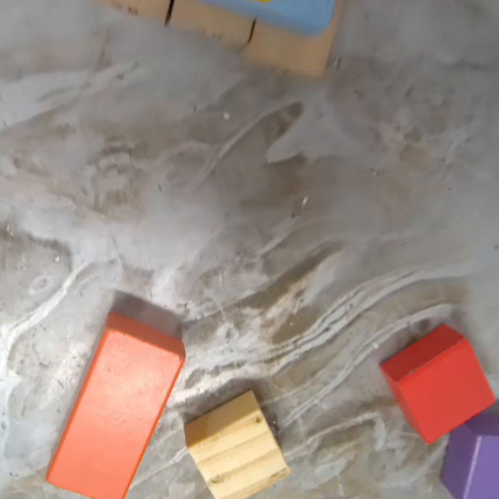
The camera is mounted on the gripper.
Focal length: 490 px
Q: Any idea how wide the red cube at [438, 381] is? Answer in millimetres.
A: Just about 33 millimetres.
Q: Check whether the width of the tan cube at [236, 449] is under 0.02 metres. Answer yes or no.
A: No.
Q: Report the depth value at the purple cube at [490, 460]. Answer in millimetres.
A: About 191 millimetres.
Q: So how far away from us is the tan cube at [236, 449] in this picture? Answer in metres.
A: 0.180 metres, roughly.
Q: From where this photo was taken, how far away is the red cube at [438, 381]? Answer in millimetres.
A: It's about 180 millimetres away.
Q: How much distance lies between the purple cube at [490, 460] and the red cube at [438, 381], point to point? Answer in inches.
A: About 1.7 inches apart.
